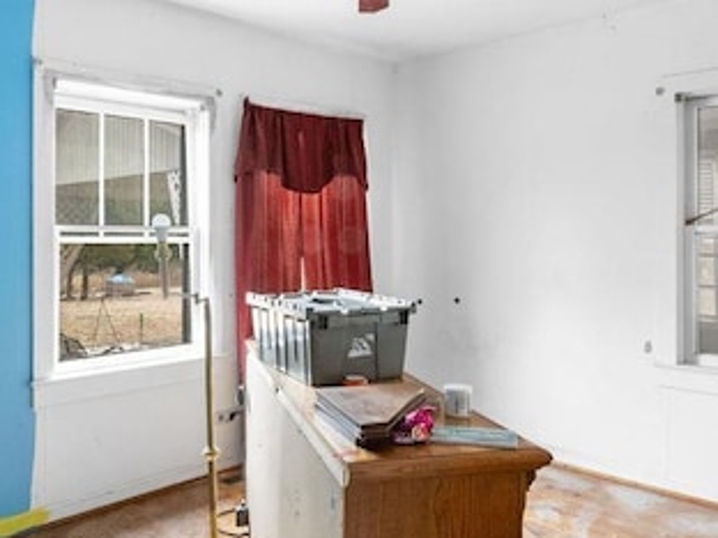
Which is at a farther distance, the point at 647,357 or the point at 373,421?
the point at 647,357

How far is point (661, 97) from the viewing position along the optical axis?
11.7 feet

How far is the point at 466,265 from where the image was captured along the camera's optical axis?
4.47 m

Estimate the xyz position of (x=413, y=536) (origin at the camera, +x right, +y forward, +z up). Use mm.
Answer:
(118, 1555, -604)

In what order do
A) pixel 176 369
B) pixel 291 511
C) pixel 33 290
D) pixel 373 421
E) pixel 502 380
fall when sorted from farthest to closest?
pixel 502 380 → pixel 176 369 → pixel 33 290 → pixel 291 511 → pixel 373 421

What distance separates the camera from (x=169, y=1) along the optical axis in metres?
3.42

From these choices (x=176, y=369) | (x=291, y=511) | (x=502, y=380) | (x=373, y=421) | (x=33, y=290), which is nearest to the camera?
(x=373, y=421)

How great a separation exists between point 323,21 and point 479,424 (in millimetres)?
2796

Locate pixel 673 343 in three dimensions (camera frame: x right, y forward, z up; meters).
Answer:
(1.62, 3.58, -0.38)

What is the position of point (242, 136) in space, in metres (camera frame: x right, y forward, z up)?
(-0.68, 3.79, 0.77)

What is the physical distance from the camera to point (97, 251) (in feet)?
11.1

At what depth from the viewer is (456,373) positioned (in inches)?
181

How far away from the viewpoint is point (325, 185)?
13.9 ft

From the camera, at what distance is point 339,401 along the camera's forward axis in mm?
1826

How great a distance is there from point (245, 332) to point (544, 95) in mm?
2276

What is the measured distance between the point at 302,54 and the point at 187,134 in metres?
0.97

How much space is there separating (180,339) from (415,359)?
1768 mm

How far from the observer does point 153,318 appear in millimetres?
3674

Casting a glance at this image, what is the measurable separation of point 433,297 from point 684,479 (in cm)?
182

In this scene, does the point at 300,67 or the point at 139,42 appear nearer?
the point at 139,42

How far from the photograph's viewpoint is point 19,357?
2984mm

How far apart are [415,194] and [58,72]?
2521 millimetres

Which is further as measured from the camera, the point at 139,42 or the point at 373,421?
the point at 139,42
